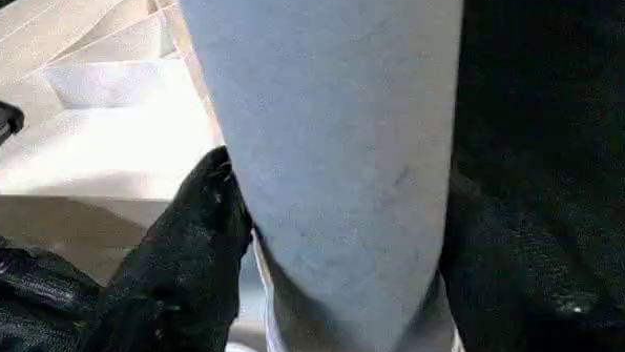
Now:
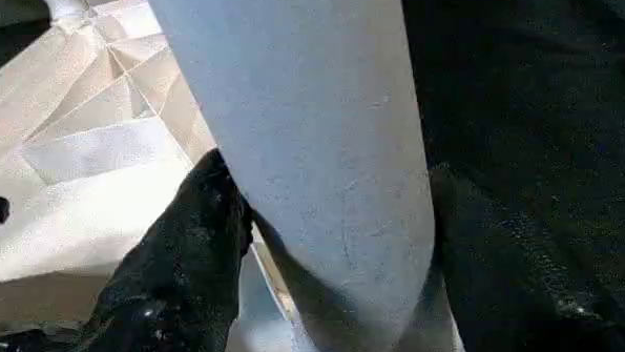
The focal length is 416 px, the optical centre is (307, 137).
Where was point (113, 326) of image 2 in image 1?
on the gripper
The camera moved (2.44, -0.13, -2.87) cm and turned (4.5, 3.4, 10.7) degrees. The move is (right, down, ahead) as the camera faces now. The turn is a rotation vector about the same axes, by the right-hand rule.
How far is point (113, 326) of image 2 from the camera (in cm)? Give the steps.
Match in image 1: it moves with the camera, so can't triangulate
Estimated depth ≈ 5.3 cm
